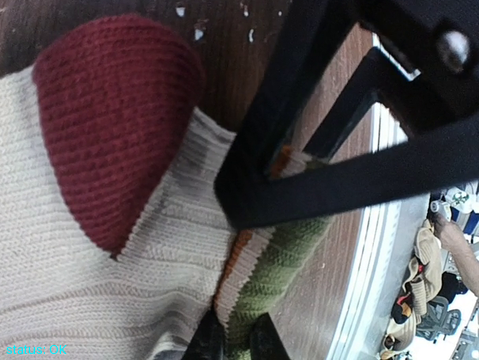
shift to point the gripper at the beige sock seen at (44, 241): Left by 4 cm, then up by 5 cm.
